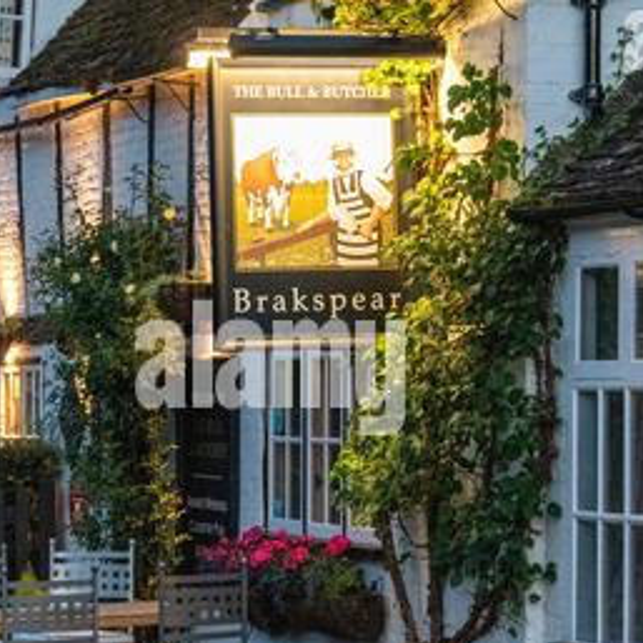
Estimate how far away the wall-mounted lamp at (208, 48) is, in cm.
1433.6
